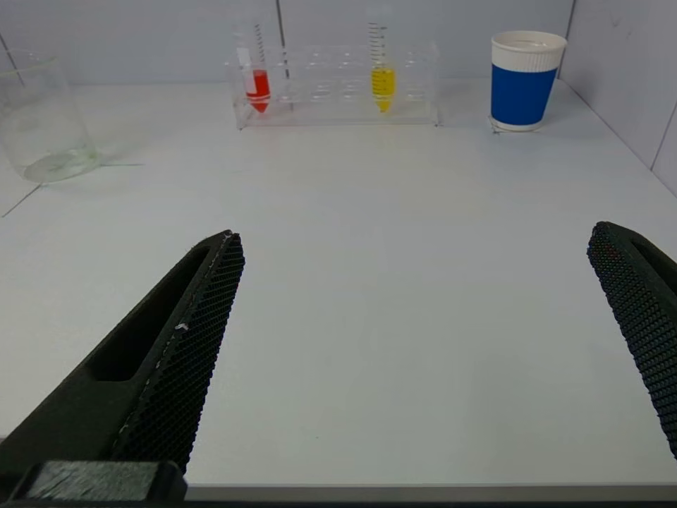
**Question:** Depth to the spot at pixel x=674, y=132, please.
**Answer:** Approximately 38.2 centimeters.

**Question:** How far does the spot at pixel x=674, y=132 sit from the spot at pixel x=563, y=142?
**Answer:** I get 10.9 centimeters.

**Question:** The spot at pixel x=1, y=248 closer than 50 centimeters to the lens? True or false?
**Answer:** True

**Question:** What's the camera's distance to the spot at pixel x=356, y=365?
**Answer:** Roughly 26.6 centimeters.

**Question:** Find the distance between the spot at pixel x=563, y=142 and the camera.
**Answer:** Estimated at 47.5 centimeters.

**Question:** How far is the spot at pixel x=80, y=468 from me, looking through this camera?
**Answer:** It's roughly 6.4 centimeters from the lens.

